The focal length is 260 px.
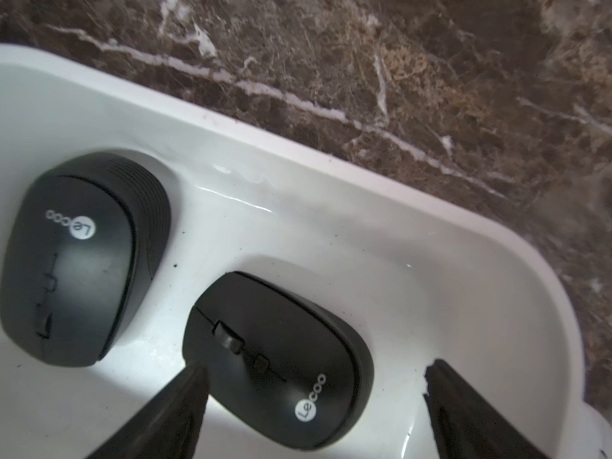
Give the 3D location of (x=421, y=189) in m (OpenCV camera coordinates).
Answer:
(0.070, -0.022, 0.152)

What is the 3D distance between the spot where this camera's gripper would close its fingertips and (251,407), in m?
0.041

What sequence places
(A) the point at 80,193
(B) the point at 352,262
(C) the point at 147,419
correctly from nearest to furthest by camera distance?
1. (C) the point at 147,419
2. (A) the point at 80,193
3. (B) the point at 352,262

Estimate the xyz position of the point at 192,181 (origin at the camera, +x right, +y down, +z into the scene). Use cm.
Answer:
(-6.2, -2.4, 14.2)

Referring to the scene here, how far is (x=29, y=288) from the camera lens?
0.379 feet

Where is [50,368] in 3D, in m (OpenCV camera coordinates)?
(-0.132, 0.067, 0.137)

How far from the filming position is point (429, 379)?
9.4 centimetres

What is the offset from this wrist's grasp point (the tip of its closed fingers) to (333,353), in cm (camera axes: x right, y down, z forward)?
(0.9, 0.2, 2.3)

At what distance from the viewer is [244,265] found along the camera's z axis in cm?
14.3

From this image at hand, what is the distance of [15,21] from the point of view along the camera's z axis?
5.87 inches

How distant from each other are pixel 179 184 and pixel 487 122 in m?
0.185

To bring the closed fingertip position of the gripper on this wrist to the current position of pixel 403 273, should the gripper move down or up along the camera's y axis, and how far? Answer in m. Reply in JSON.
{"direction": "up", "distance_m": 0.027}

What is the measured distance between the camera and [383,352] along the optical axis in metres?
0.147

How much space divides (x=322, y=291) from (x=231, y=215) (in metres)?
0.065

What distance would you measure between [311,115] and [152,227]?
0.102m

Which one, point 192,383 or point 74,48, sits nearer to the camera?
point 192,383

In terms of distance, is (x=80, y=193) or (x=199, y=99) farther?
(x=199, y=99)

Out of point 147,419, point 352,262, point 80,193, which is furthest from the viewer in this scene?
point 352,262

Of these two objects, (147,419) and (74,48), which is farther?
(74,48)

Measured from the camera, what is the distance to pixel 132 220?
0.380 ft

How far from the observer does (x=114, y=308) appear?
0.118 m

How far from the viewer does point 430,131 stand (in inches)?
6.06

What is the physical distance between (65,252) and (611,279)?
11.71 inches

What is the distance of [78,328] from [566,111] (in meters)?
0.292

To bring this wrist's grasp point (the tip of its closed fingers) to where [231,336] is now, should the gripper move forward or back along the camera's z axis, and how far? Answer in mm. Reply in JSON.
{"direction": "forward", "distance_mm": 22}

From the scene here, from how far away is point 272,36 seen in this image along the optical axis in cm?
15.3

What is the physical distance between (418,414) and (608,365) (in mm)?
124
